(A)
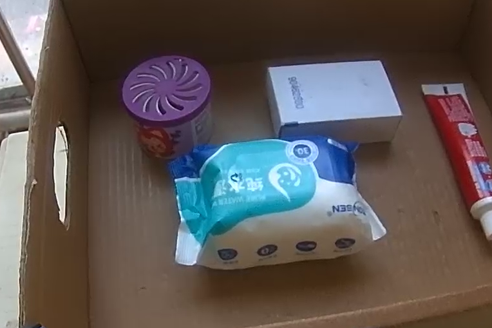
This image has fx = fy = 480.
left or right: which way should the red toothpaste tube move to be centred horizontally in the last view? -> left
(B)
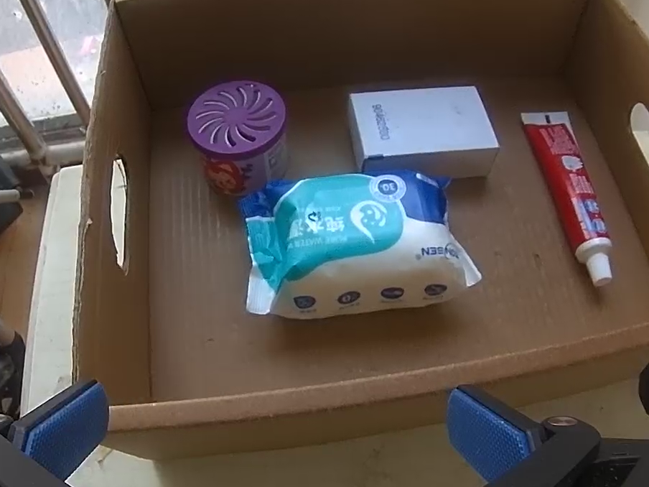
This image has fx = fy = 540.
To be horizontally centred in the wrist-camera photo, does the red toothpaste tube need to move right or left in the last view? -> left
